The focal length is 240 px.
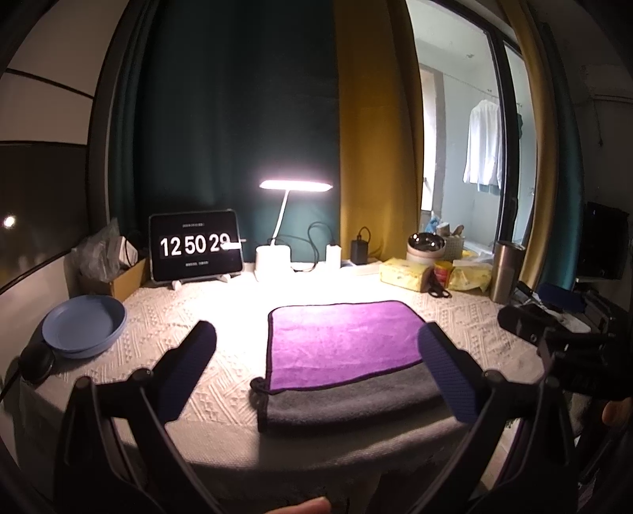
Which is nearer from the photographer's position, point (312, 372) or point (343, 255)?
point (312, 372)

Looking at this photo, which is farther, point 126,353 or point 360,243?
point 360,243

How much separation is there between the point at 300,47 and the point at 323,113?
0.750 ft

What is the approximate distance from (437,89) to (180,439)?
2998 mm

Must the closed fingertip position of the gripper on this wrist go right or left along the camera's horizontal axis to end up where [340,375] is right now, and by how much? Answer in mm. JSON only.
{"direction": "right", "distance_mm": 36}

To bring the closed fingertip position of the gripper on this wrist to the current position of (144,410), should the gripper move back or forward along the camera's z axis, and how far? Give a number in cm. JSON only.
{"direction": "back", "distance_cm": 8.2}

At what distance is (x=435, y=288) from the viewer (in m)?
0.584

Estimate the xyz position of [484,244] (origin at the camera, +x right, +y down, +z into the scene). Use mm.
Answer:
(1831, -116, 2146)

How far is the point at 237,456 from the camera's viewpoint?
0.174 m

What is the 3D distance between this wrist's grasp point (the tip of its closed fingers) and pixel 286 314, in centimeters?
34.4

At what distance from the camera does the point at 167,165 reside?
1.808 feet

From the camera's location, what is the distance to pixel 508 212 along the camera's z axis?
94.7 cm

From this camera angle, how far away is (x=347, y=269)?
665 millimetres

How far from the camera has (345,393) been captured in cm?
26.7

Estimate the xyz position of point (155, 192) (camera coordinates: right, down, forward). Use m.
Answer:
(-0.453, -0.179, 0.566)

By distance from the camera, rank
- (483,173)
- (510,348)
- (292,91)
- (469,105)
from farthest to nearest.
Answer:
1. (469,105)
2. (483,173)
3. (292,91)
4. (510,348)

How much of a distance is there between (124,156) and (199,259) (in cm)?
37.5

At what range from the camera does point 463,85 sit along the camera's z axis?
5.809 feet

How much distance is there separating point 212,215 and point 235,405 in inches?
19.87

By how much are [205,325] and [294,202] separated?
23.14 inches

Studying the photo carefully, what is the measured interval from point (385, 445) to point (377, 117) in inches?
28.76

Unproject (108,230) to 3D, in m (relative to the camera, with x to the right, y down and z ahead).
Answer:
(-0.464, -0.056, 0.397)

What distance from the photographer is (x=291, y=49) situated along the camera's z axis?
0.497 meters

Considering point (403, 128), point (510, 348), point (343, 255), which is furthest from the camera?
point (343, 255)

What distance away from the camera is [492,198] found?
1936 mm

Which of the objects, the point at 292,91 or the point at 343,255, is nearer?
the point at 292,91

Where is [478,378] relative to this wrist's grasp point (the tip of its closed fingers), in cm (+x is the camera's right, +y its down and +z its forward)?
(5.9, 1.0, -6.6)
